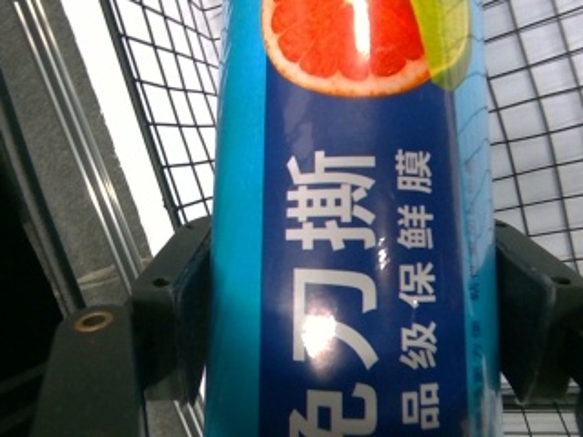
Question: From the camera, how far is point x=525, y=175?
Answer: approximately 6.3 inches

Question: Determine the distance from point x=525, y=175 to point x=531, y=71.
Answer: approximately 1.6 inches

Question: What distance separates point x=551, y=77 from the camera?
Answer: approximately 5.5 inches

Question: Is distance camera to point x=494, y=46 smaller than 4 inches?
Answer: no

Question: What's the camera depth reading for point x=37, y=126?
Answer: approximately 51.4 inches

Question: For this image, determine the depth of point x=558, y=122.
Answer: approximately 5.7 inches

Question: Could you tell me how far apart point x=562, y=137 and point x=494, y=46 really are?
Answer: approximately 1.7 inches

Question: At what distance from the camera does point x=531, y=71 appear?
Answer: approximately 5.6 inches

